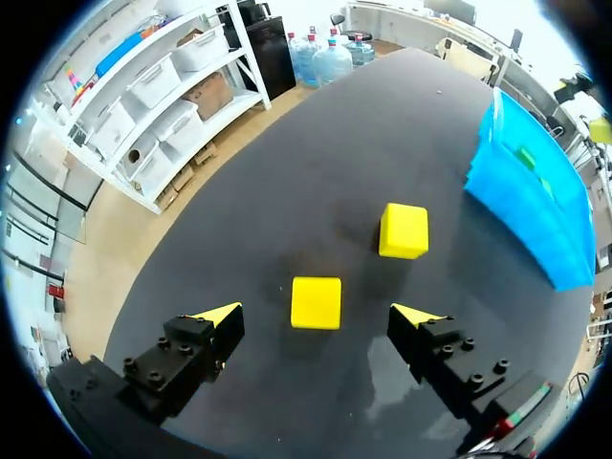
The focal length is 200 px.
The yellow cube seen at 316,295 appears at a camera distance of 4.6 inches.
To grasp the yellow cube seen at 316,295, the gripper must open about 1.1 inches.
